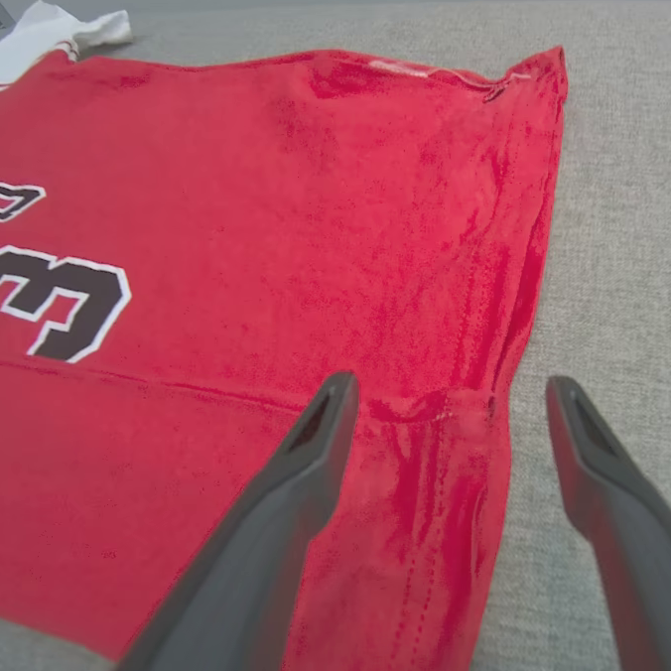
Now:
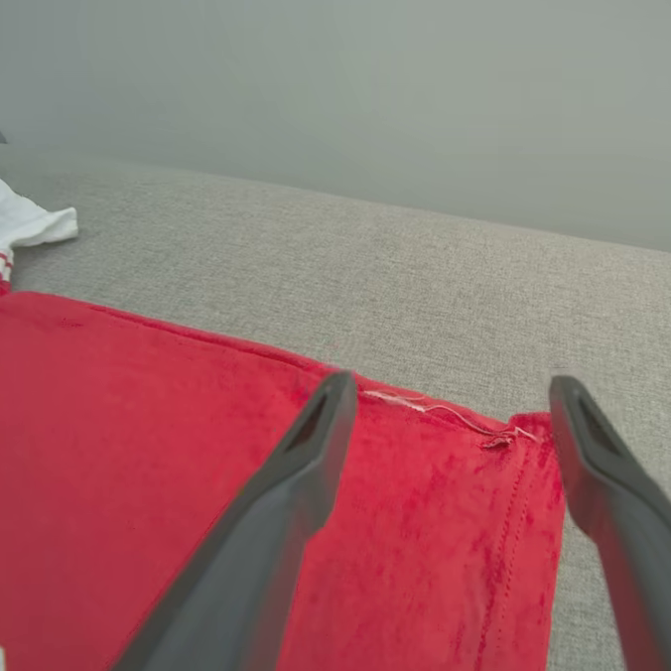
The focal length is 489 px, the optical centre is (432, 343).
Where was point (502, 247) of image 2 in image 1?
[541, 19]
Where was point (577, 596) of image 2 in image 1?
[618, 353]
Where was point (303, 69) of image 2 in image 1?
out of view
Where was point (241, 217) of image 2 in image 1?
[246, 36]
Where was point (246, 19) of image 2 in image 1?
out of view
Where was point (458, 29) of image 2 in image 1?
out of view
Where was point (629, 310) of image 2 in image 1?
out of view
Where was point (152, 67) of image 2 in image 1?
out of view
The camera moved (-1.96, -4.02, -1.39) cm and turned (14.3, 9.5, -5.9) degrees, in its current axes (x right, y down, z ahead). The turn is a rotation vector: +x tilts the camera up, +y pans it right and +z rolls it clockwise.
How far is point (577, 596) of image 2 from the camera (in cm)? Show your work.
Match in image 1: (618, 353)
Lens distortion: small
Corrected for the turn = (618, 353) rotated by (-14.3, -9.5, 5.9) degrees = (527, 490)
Shift in y = 490 - 596 = -106 px
Pixels from centre = 490 - 343 = 147 px
Depth = (focal length * move down - pixels from centre * move ahead) / shift = (489 * (-4.02) - 147 * (-1.39)) / (-106) = (-1965.78 - (-204.33)) / (-106) = -1761.45 / (-106) = 16.6 cm
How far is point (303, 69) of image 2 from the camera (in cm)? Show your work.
Match in image 1: out of view, so can't triangulate
Depth by eye: about 50.7 cm
